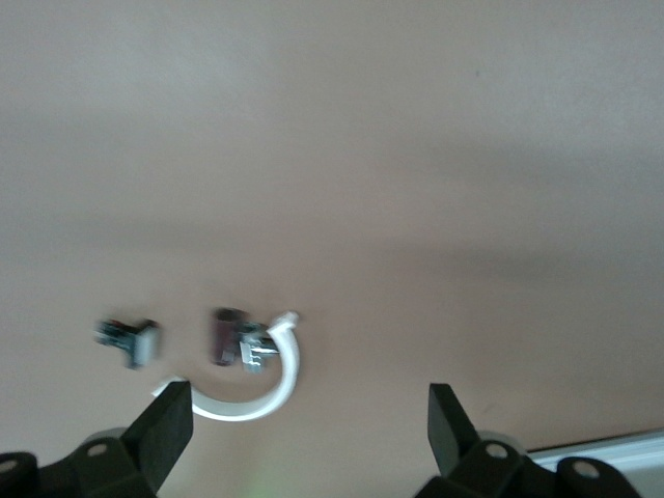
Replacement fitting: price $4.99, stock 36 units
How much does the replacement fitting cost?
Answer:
The replacement fitting costs $4.99.
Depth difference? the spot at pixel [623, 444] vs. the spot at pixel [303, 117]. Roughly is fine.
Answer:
It's 11 centimeters deeper.
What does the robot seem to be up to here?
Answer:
Possibly reaching for small parts
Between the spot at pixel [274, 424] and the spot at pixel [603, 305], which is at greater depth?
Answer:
The spot at pixel [274, 424], it's more distant.
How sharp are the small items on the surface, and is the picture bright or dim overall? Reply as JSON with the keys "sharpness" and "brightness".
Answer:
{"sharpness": "blurry", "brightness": "dim"}
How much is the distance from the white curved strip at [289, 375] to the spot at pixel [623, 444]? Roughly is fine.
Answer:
It comes to 42 centimeters.
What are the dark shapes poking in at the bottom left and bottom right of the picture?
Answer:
They are the two black fingers of the gripper.
